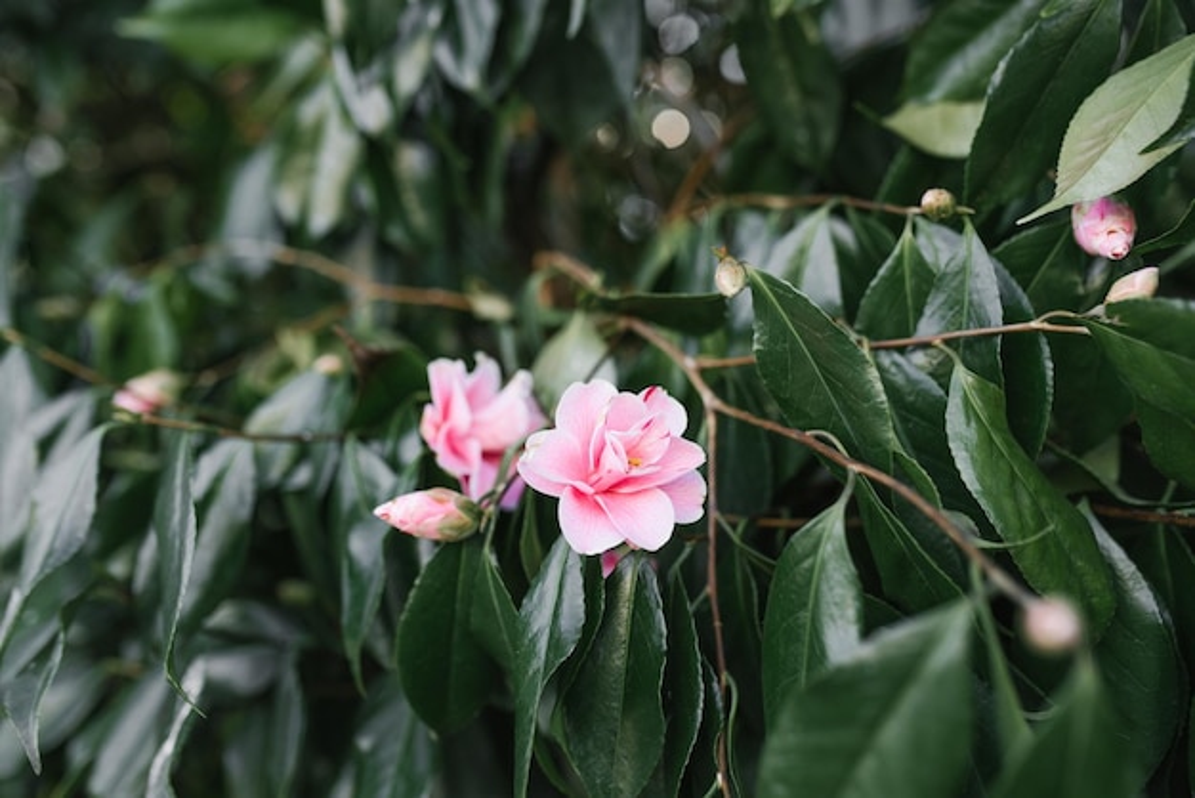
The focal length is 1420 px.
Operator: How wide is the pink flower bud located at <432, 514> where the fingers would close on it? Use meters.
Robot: approx. 0.020 metres
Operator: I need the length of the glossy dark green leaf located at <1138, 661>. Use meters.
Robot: approx. 0.101 metres
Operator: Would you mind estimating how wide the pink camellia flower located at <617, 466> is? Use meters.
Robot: approx. 0.065 metres
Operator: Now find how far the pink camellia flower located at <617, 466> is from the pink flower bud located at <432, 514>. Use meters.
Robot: approx. 0.082 metres
